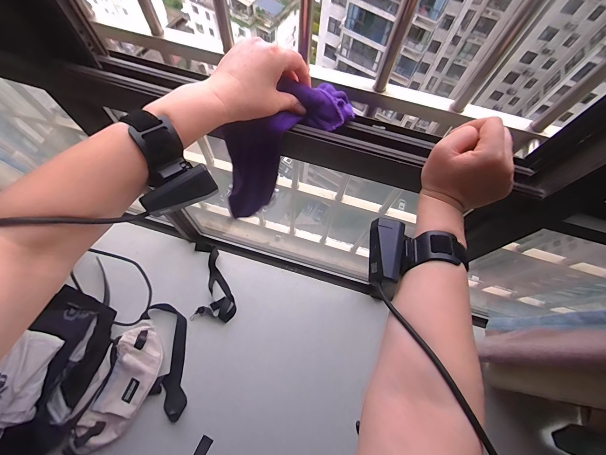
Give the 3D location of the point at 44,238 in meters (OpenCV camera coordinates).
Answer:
(-0.202, 0.009, 0.220)

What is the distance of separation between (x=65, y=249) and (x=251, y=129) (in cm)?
22.7

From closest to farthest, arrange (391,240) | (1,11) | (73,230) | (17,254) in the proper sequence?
(17,254), (73,230), (391,240), (1,11)

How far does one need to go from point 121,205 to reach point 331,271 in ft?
2.508

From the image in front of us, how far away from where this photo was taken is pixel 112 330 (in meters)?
0.838

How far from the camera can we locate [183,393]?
2.650 ft

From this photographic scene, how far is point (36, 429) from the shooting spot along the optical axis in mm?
697

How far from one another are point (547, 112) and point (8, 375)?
1181mm

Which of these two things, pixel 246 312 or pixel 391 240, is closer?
pixel 391 240

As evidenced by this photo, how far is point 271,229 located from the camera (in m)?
1.042

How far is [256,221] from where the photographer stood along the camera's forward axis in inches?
40.40

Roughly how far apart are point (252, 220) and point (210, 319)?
359 mm

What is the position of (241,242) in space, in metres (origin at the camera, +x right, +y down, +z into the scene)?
(-0.220, 0.053, 1.011)

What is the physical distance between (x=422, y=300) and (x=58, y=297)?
3.360ft

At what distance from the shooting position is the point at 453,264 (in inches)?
10.86

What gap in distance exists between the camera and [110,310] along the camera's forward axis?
0.844 metres

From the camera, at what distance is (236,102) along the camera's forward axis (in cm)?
28.1

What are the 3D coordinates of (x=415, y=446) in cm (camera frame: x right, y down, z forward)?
(7.5, 14.7, 18.9)

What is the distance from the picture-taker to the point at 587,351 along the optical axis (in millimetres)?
551

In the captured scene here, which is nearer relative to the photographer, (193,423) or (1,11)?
(1,11)

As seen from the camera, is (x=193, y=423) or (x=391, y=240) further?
(x=193, y=423)

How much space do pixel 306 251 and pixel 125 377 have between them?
0.653 m

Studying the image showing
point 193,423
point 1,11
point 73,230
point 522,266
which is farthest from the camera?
point 522,266
